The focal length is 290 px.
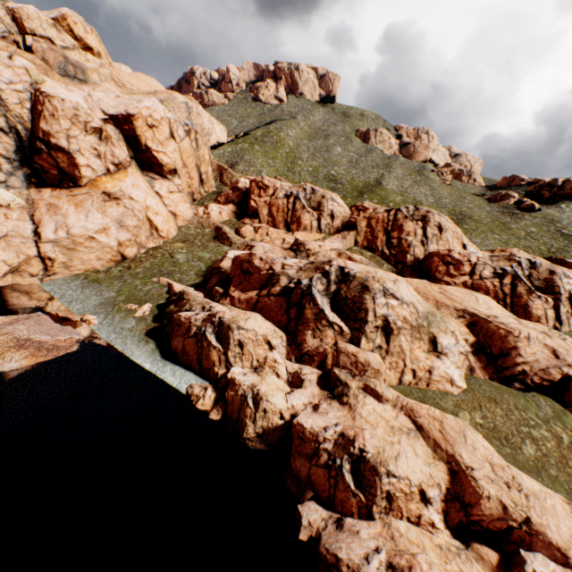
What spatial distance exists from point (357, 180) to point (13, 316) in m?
69.3

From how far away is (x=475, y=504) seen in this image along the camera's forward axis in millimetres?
13602

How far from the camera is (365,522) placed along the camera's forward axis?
1355cm

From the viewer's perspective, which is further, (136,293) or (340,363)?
(136,293)

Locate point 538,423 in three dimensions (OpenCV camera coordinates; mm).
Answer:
(17711, 9624, 20062)

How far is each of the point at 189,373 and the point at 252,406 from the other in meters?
5.77

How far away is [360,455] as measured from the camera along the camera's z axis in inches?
562

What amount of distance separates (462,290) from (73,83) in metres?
55.2

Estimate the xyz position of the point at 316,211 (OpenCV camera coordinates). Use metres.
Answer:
(4.92, -11.91, 45.62)

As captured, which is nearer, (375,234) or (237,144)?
(375,234)

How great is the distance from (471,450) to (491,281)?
23.5 m

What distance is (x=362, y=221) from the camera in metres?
45.1

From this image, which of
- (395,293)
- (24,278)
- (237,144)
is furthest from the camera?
(237,144)

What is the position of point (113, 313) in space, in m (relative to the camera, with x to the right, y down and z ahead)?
(-14.79, 2.34, 24.58)

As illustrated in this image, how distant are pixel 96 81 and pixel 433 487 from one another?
5830 cm

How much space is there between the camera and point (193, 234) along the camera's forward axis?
40000 millimetres

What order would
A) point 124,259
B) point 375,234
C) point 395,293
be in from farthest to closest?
point 375,234
point 124,259
point 395,293

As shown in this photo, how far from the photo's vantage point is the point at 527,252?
50.0 m

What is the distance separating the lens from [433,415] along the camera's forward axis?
17250 mm

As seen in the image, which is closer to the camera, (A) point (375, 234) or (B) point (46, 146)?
(B) point (46, 146)

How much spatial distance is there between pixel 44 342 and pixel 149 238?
1948 centimetres

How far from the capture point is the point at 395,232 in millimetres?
41625

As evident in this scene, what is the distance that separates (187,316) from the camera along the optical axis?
21797 mm
